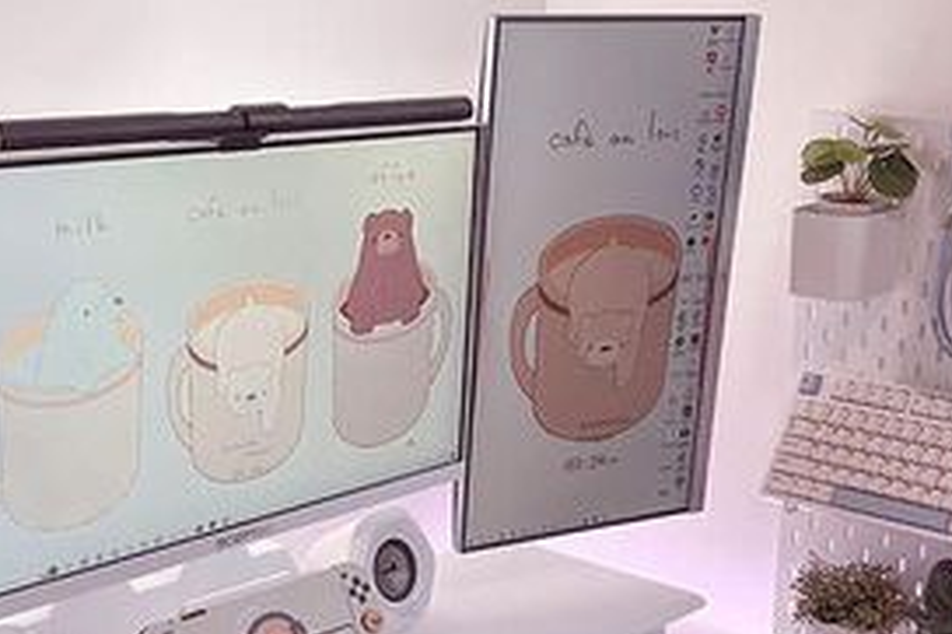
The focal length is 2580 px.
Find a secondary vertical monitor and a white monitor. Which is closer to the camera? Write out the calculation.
Secondary vertical monitor: at (600, 271), depth ≈ 229.9 cm
White monitor: at (180, 352), depth ≈ 202.8 cm
Compare the depths: 202.8 < 229.9
Closer: white monitor
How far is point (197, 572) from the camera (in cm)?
213.6
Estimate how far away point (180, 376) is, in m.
2.037
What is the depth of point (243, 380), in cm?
208.7
